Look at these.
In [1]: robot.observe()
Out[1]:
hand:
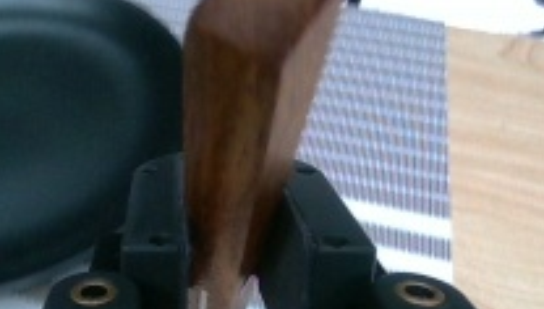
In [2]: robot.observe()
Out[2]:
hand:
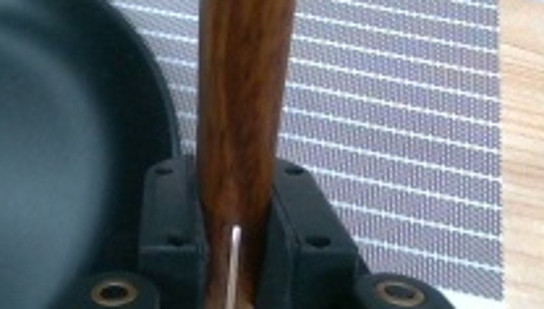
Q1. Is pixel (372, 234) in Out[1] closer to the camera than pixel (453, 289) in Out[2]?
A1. no

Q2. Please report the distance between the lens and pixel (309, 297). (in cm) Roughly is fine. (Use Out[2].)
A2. ~8 centimetres

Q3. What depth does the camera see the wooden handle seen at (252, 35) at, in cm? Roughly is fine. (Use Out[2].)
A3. ~7 centimetres

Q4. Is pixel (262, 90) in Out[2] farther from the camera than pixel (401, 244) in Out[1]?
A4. no

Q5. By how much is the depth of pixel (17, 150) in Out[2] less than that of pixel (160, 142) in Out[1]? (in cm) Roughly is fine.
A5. 6 centimetres

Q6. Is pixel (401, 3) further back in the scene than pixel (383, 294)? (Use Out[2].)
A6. yes

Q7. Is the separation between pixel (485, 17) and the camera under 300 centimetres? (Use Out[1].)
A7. yes

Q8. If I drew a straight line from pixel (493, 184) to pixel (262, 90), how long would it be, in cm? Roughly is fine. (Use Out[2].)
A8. ~19 centimetres

